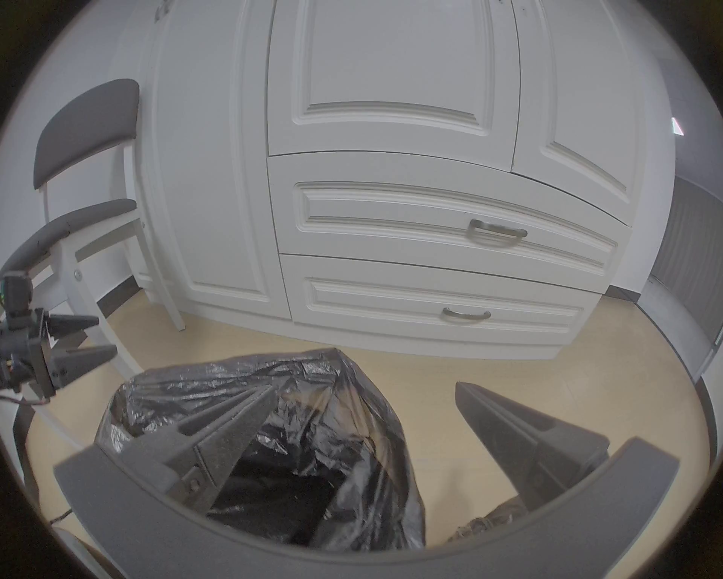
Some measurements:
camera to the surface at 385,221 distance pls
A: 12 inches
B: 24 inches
A
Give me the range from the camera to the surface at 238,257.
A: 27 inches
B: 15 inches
B
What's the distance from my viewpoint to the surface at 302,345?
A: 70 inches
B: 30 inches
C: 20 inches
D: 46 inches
C
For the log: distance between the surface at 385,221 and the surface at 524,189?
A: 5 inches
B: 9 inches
B
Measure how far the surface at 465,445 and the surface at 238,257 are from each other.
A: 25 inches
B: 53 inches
A
